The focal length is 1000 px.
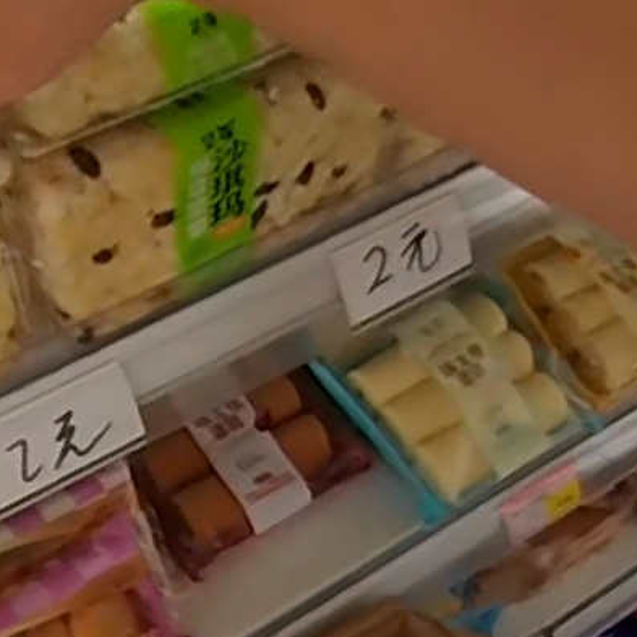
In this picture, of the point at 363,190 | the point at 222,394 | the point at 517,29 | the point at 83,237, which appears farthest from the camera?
the point at 222,394

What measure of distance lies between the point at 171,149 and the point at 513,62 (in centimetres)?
11.7

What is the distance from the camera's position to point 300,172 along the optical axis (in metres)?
0.391

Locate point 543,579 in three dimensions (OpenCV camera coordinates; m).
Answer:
(0.234, 0.271, 1.025)

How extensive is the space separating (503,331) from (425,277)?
0.285 m

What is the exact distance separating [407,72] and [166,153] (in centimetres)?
9.0

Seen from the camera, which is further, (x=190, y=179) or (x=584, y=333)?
(x=584, y=333)

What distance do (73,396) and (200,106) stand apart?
116 millimetres

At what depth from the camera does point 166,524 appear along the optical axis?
0.627m

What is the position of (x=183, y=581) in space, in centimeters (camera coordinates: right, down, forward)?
(-8.6, 16.8, 62.1)

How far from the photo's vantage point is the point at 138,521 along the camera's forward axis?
59.5 cm

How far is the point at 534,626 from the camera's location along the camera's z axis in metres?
1.077

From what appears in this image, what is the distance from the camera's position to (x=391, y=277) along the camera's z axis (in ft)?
1.453

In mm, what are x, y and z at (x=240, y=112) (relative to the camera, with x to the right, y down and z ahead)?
(-26, -67, 346)

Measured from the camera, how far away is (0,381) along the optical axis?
1.180 feet

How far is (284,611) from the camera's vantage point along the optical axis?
628mm

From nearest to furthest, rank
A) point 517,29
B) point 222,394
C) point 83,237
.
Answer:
point 517,29 < point 83,237 < point 222,394

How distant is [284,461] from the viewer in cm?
66.3

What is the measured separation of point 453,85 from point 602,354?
0.478 meters

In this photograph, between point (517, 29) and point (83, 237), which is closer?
point (517, 29)

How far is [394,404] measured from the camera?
67.4cm

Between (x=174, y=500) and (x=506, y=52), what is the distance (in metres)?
0.429

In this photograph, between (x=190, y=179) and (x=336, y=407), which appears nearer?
(x=190, y=179)
